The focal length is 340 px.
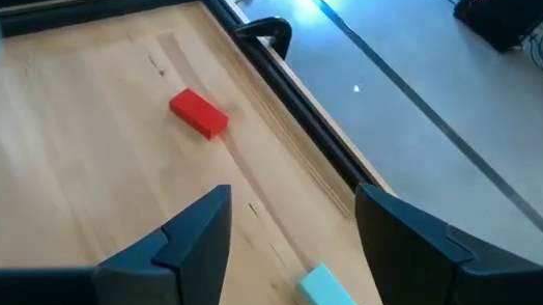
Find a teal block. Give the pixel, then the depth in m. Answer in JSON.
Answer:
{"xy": [326, 295], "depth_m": 0.299}

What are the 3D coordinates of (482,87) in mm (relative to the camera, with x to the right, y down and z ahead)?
(1289, -397, 2051)

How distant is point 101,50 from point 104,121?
0.111 m

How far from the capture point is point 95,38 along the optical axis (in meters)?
0.412

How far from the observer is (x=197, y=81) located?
412 millimetres

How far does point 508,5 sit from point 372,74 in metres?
1.150

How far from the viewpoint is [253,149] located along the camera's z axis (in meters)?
0.379

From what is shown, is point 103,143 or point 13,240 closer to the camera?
point 13,240

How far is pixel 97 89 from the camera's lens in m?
0.372

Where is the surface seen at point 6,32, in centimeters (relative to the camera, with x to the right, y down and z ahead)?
(-31.0, -14.0, 37.8)

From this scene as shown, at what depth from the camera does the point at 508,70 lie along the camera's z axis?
2.222m

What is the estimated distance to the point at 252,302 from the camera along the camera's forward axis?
0.297 meters

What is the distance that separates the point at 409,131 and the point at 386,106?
0.584 feet

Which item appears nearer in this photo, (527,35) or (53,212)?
(53,212)

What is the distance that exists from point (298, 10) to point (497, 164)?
4.614ft

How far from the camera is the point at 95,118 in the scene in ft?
1.157

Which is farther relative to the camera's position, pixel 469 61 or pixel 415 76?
pixel 469 61

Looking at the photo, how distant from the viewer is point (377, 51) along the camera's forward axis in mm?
2015
